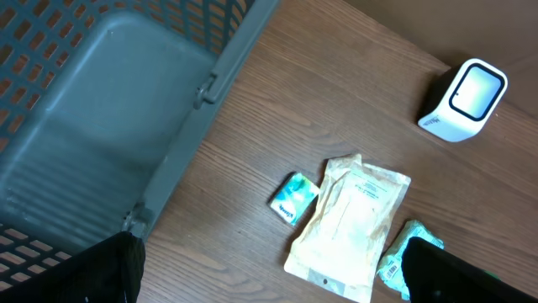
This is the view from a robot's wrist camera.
If a laser pointer held at the small teal packet at (x=298, y=193) put its dot on the pale green packet at (x=389, y=266), in which direction across the image was it shining, right or left? Return JSON.
Answer: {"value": "right"}
Switching this landscape shot to portrait by rotating it 90 degrees to the right, is the pale green packet at (x=389, y=266) below or above the small teal packet at (x=298, y=193)? Return JSON.
Answer: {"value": "below"}
Scanning this photo from bottom to top, which do you reach first, the small teal packet at (x=298, y=193) or the beige pouch? Return JSON.
Answer: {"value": "the beige pouch"}
If this image were rotated 180 degrees, which side of the beige pouch would the gripper be on, left or right? Return JSON.
Answer: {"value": "right"}
